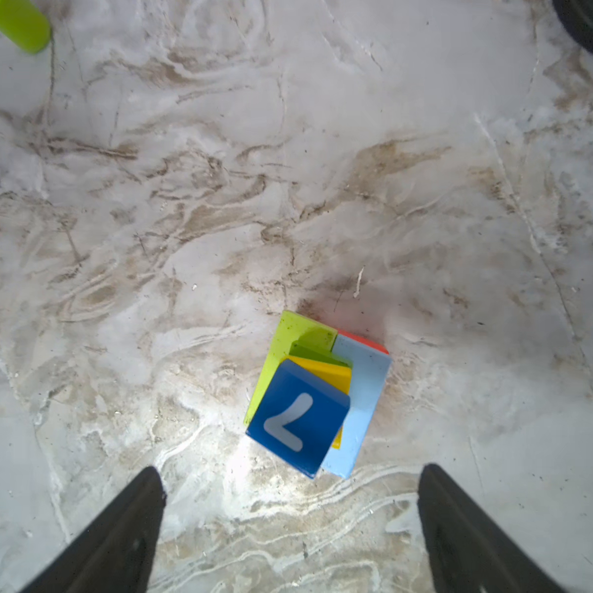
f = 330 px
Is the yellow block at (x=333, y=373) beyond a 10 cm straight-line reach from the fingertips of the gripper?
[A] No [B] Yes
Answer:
[A] No
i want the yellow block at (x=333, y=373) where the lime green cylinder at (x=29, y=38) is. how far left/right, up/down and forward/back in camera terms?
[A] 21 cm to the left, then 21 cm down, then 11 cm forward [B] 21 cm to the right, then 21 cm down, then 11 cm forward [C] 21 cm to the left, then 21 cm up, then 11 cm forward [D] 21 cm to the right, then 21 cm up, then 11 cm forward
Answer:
[C] 21 cm to the left, then 21 cm up, then 11 cm forward
